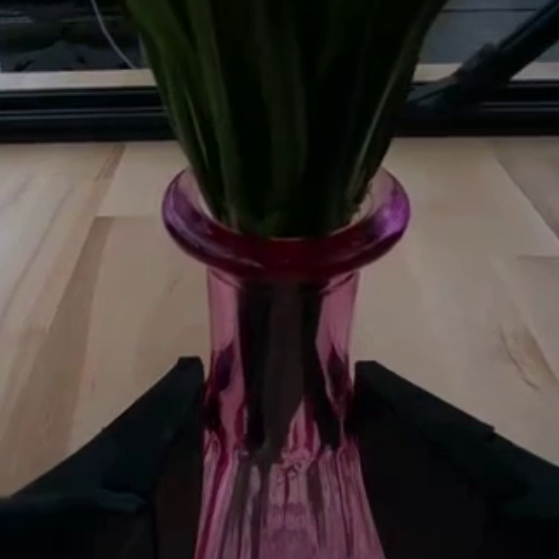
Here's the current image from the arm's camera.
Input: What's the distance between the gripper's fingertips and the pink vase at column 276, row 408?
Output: It measures 16 mm.
